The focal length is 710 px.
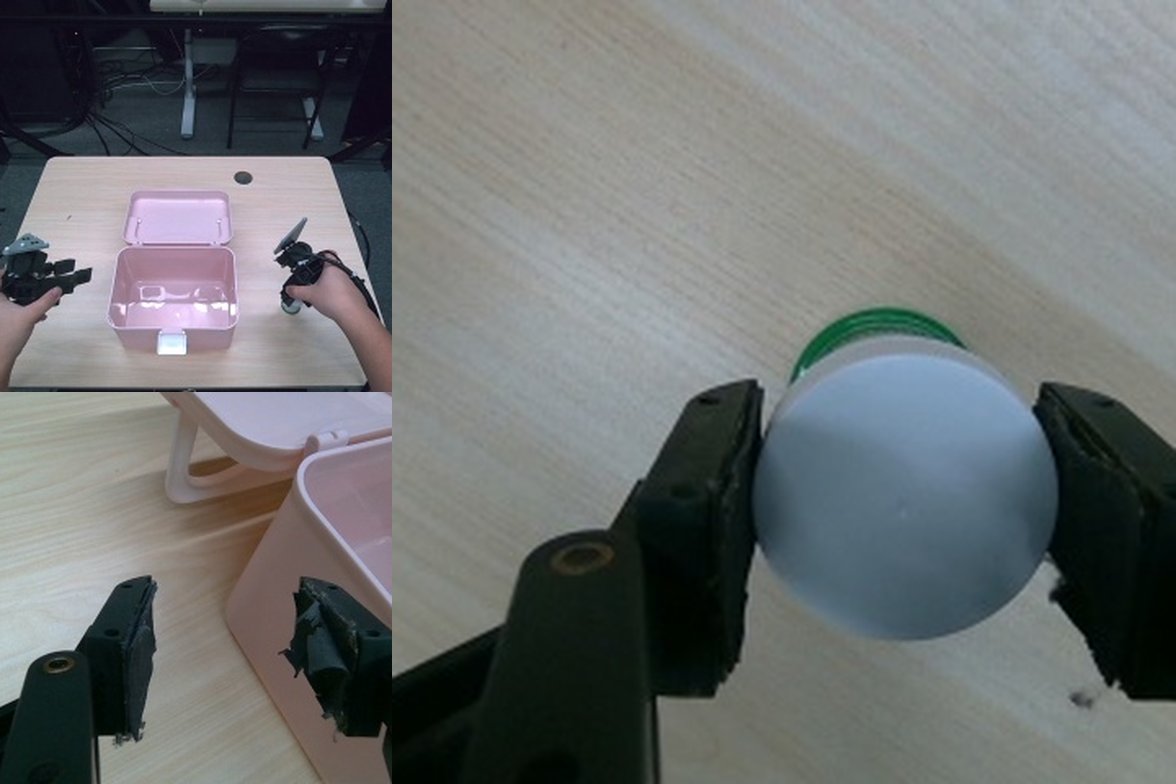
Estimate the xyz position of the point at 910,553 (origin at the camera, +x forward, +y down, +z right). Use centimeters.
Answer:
(8.2, 1.9, 1.5)

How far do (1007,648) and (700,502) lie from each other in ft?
0.360

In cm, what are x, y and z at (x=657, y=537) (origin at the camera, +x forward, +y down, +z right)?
(7.2, 1.5, -1.2)

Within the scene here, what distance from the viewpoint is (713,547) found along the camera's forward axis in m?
0.072

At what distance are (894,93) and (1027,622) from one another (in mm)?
113

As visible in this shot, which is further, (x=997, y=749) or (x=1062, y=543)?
(x=997, y=749)

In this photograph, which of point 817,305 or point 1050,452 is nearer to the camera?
point 1050,452

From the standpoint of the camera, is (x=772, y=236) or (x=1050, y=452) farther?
(x=772, y=236)

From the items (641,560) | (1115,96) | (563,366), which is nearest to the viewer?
(641,560)

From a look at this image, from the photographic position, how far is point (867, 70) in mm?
131

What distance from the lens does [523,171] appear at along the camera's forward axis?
14.1 cm

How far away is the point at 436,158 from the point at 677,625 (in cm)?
11.2

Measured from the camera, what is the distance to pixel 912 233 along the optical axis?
0.450 ft

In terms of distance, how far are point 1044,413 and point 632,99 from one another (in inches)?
3.82

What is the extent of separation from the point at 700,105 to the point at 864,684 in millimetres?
127

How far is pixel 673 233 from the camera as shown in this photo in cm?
14.1

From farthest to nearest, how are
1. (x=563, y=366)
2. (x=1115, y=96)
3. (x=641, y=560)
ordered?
(x=563, y=366) > (x=1115, y=96) > (x=641, y=560)

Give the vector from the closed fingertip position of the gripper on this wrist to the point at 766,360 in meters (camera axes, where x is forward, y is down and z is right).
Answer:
(0.034, -0.013, -0.020)

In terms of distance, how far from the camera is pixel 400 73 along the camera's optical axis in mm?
139

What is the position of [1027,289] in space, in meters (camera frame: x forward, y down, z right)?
(0.137, -0.020, 0.048)

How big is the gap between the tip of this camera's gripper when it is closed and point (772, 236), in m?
0.050

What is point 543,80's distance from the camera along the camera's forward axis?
0.450 ft

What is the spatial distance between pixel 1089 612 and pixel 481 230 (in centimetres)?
12.8

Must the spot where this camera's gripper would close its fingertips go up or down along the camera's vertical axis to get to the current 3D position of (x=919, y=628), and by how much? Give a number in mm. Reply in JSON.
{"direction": "down", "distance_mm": 22}

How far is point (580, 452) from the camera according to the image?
6.03 inches

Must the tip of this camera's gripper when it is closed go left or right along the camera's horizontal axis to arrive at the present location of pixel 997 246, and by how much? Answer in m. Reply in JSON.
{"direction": "right", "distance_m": 0.025}

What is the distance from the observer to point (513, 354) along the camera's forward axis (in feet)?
0.491
